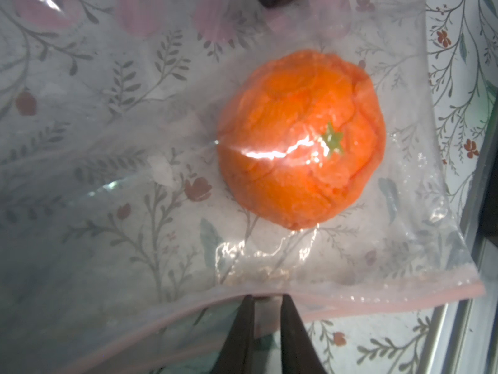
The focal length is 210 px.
**Suppose the photo fades out column by column, beginning on the left. Is the bag near (96, 162) gone before the middle of the picture?**
Yes.

**If the bag near (96, 162) is the target, which direction of camera turn would worsen the aim, left or right?**
Right.

